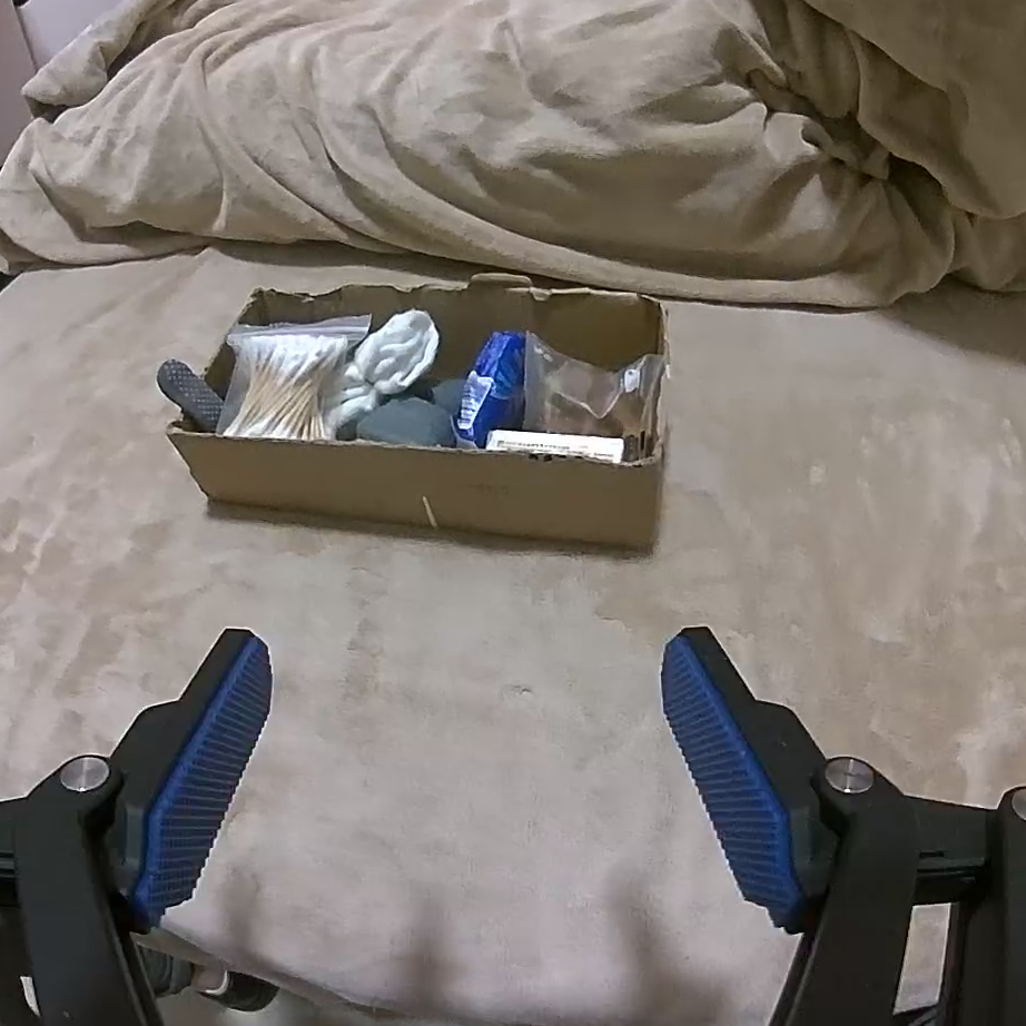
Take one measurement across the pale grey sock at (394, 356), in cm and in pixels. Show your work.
Real size ≈ 8.0 cm
Edge pixels: (325, 420), (433, 321)
Size in pixels = sqrt((433 - 325)^2 + (420 - 321)^2) = 147 px
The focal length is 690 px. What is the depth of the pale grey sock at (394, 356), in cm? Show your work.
Depth = focal length * real size / size in pixels = 690 * 8.0 / 147 = 37.6 cm
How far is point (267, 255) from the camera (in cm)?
58.3
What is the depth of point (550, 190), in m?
0.45
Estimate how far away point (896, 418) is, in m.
0.37
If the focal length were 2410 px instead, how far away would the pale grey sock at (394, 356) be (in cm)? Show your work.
Depth = focal length * real size / size in pixels = 2410 * 8.0 / 147 = 131.2 cm
